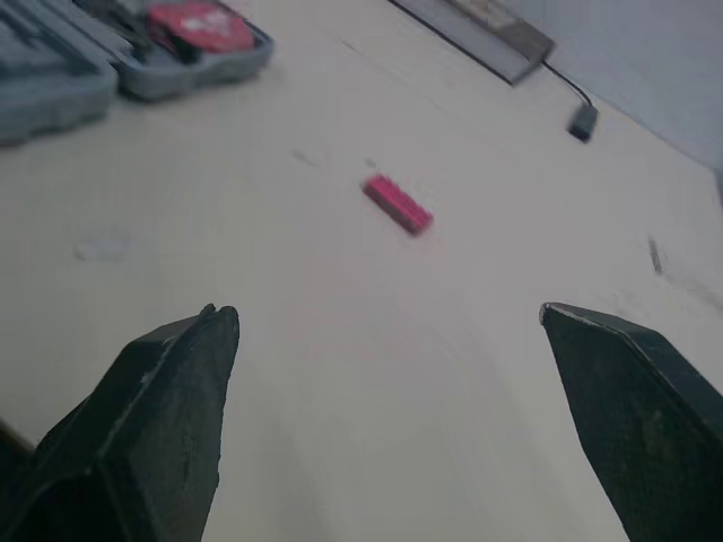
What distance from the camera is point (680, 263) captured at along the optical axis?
0.41 m

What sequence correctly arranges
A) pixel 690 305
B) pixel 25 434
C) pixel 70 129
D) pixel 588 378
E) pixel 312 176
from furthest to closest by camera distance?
pixel 690 305 > pixel 312 176 > pixel 70 129 > pixel 25 434 > pixel 588 378

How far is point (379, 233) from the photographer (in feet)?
0.90

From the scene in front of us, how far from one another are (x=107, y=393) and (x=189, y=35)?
0.961ft

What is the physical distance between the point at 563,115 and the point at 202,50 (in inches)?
18.03

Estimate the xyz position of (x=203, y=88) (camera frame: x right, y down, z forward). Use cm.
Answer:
(-10.8, -11.8, 29.9)

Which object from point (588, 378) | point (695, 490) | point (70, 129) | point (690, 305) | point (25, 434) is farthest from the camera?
point (690, 305)

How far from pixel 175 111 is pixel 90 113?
0.174 feet

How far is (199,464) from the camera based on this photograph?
0.237ft

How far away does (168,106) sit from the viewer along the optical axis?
271 millimetres

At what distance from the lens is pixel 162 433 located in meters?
0.06

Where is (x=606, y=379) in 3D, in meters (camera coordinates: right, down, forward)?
(0.041, 0.019, 0.075)

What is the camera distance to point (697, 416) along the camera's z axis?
0.187 ft

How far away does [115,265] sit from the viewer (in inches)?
7.43

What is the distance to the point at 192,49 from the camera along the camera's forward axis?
28.8 centimetres

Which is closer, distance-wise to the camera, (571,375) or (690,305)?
(571,375)

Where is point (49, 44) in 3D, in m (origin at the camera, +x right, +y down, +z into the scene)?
(-0.171, -0.119, 0.241)

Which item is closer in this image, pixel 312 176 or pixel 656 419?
pixel 656 419

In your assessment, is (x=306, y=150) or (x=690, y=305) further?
(x=690, y=305)

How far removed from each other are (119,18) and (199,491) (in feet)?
1.00

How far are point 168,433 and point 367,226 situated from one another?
218mm

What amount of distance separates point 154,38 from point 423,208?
20.8 cm

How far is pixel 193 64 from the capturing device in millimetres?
276
